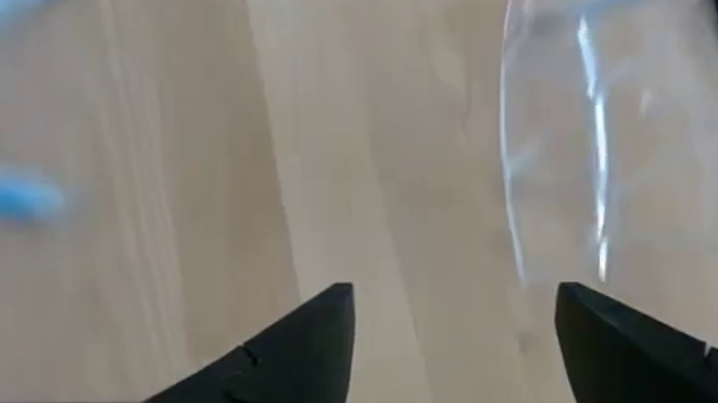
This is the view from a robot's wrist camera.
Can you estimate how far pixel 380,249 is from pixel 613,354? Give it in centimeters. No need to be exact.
Around 16 centimeters.
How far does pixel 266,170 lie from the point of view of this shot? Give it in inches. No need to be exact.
Roughly 9 inches.
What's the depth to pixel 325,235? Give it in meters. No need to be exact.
The camera is 0.23 meters from pixel 325,235.
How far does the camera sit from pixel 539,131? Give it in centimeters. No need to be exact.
27 centimeters from the camera.
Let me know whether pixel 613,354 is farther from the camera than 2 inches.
yes
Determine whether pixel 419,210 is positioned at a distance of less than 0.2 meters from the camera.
no
